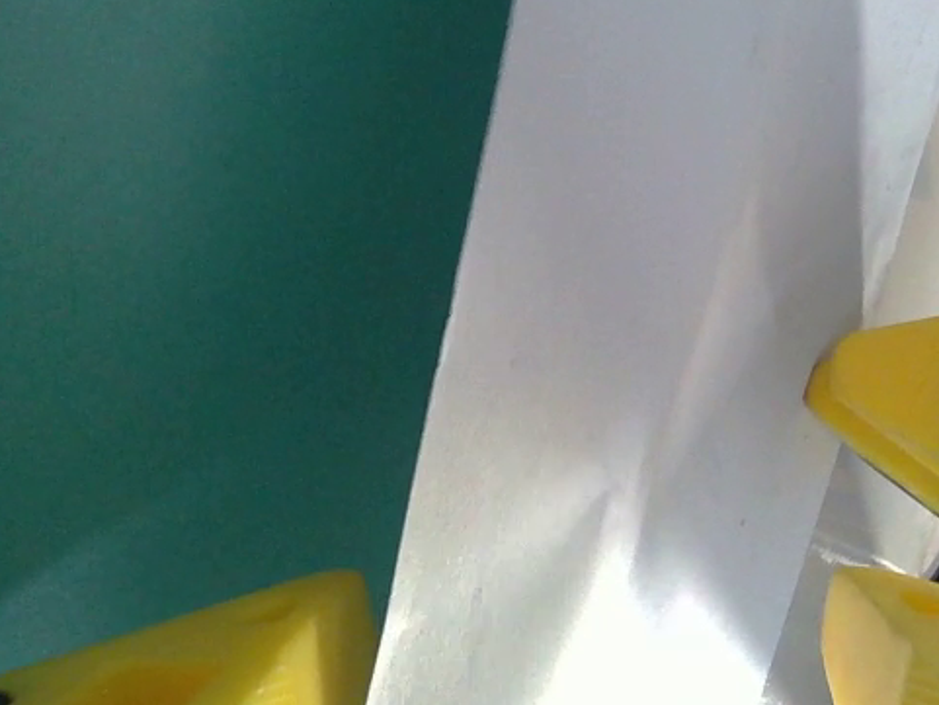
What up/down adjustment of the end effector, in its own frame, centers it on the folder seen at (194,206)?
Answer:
Up 1.7 in.
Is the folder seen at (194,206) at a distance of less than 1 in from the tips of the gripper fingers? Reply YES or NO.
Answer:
NO.
